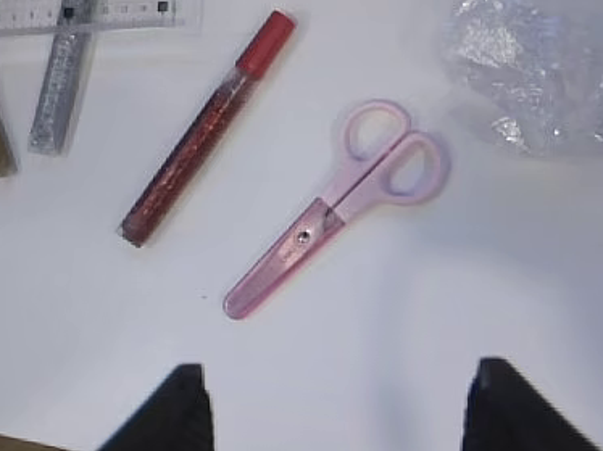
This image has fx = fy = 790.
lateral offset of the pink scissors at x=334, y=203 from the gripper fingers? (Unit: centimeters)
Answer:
right: 0.5
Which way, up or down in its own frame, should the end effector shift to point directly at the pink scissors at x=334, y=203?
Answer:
down
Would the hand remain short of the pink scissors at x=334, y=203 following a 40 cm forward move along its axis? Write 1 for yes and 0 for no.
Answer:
0
